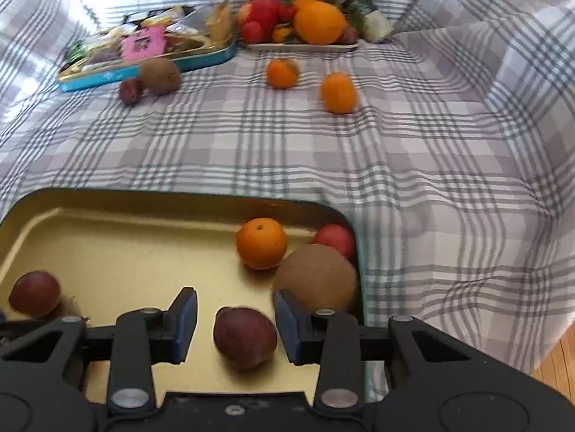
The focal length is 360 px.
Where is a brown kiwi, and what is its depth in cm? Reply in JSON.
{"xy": [322, 280], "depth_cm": 21.5}
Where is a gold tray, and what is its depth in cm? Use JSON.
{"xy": [120, 252], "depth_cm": 29.3}
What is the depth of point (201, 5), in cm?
61.7
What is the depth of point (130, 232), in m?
0.306
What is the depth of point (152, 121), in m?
0.404
